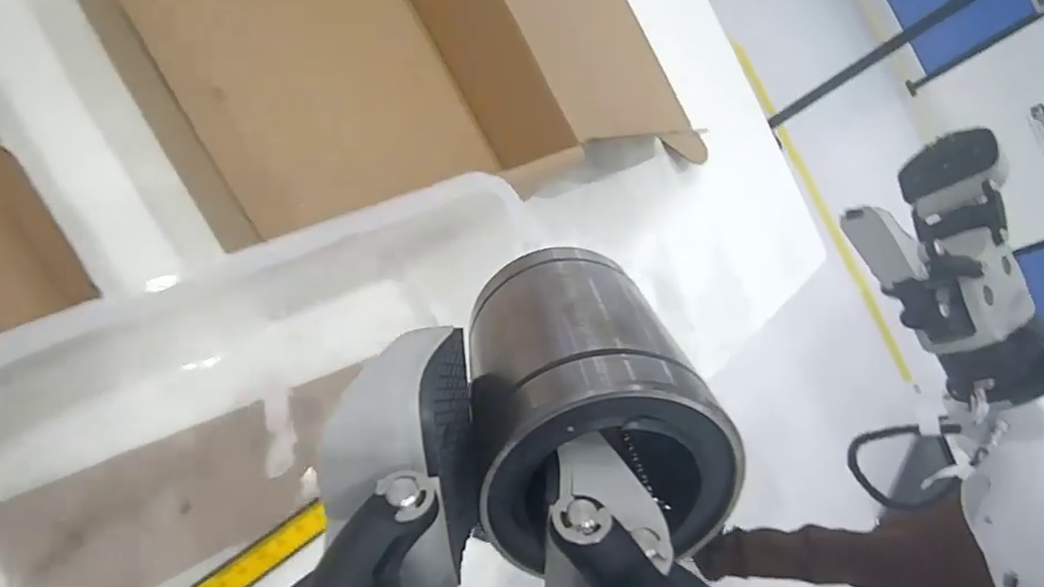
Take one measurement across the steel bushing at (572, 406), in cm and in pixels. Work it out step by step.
Real size ≈ 5.0 cm
Edge pixels: (472, 422), (706, 386)
Apparent size = √((706 − 472)² + (422 − 386)²) = 237 px
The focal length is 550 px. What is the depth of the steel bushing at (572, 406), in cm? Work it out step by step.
Distance = focal length × real size / apparent size = 550 × 5.0 / 237 = 11.6 cm
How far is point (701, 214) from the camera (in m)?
0.522
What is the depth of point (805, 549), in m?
1.183
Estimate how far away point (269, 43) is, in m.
0.309
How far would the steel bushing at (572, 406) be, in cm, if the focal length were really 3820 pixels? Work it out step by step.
Distance = focal length × real size / apparent size = 3820 × 5.0 / 237 = 80.6 cm
